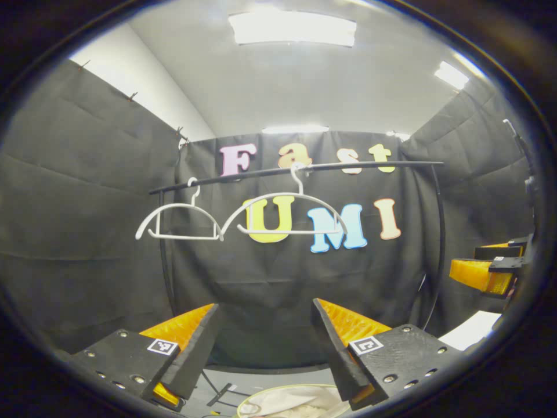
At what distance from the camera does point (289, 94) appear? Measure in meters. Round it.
It's roughly 2.26 m from the lens.
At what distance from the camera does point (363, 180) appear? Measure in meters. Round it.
It's roughly 1.17 m from the lens.
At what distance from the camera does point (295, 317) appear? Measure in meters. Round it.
It's roughly 0.92 m from the lens.
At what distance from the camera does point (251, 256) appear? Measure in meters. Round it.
It's roughly 1.06 m from the lens.
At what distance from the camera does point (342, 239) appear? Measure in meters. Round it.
It's roughly 1.06 m from the lens.
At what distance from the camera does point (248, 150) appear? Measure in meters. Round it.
It's roughly 1.37 m from the lens.
